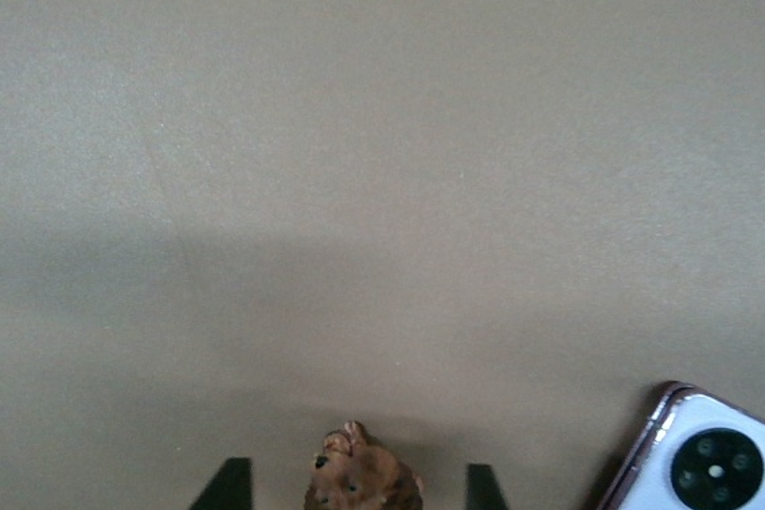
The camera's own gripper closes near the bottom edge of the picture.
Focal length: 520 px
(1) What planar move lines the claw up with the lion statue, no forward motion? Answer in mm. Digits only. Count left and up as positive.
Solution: -3, 11
